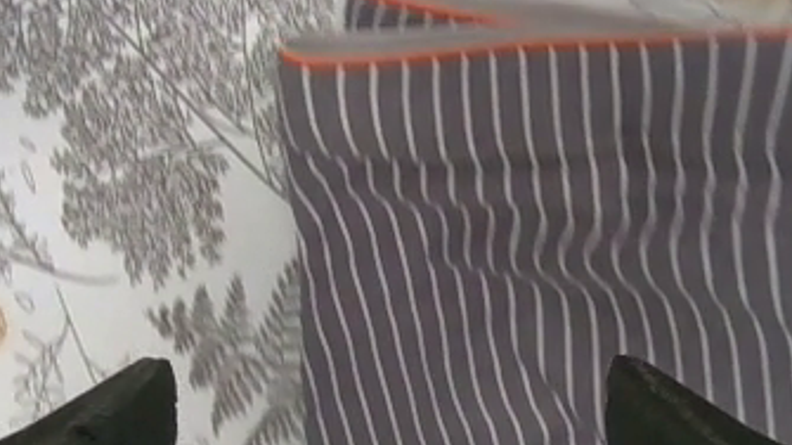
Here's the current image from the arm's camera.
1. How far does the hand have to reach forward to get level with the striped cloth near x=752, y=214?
Approximately 4.9 cm
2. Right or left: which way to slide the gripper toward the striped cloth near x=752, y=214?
Right
